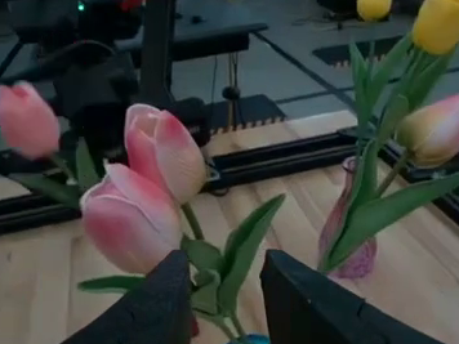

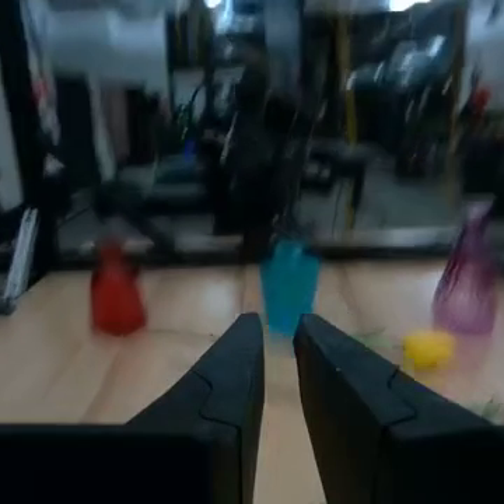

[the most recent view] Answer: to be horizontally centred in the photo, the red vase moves right.
